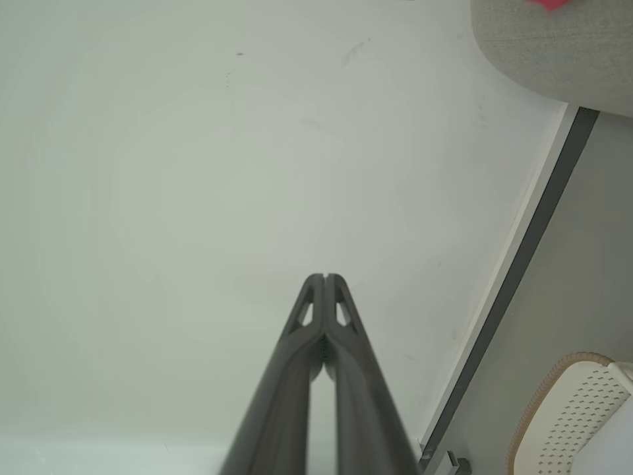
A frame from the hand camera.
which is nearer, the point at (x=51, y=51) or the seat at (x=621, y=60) seat at (x=621, y=60)
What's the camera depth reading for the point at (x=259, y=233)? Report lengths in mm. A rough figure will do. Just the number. 610
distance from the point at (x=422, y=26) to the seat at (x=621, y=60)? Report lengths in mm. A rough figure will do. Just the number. 344
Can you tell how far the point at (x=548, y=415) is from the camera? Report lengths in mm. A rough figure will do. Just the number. 398
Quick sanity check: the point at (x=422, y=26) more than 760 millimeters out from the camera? no
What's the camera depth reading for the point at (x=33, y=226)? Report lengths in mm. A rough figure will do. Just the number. 591
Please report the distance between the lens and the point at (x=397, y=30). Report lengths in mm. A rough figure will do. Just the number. 476
